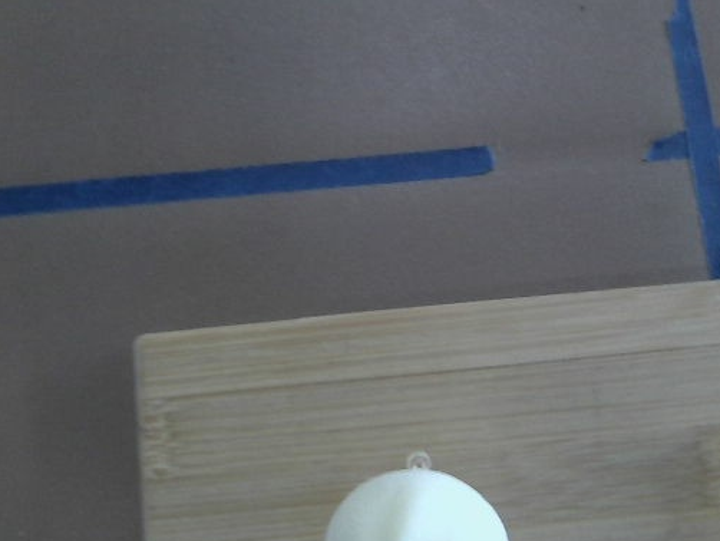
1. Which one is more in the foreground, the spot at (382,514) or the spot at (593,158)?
the spot at (382,514)
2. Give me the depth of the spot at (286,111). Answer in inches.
8.9 inches
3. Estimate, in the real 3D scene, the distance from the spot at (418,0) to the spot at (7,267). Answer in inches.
6.5 inches
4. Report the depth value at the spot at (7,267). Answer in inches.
8.5 inches
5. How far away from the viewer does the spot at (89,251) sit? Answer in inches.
8.6 inches
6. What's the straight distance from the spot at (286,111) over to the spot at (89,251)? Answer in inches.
3.2 inches
